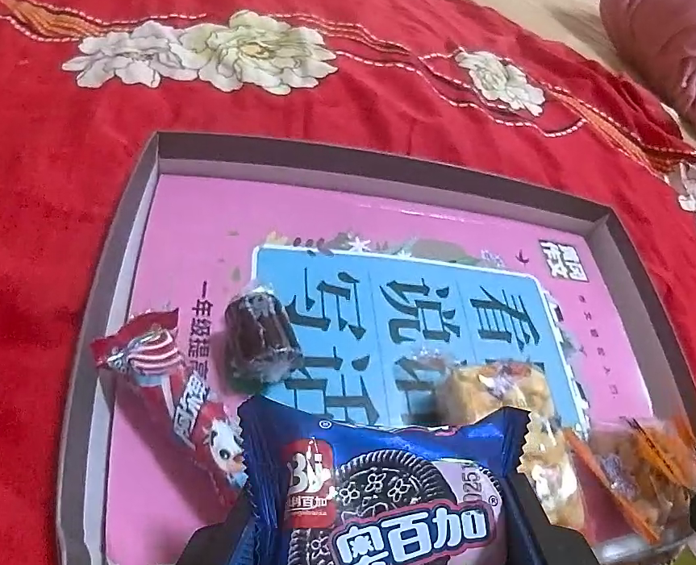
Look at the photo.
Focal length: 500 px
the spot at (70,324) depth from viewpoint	8 in
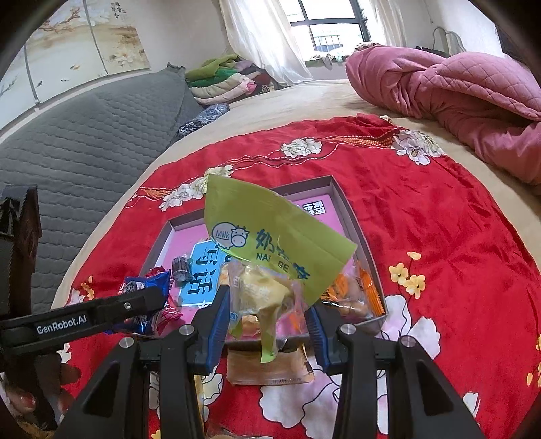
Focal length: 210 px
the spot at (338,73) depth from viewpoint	77 in
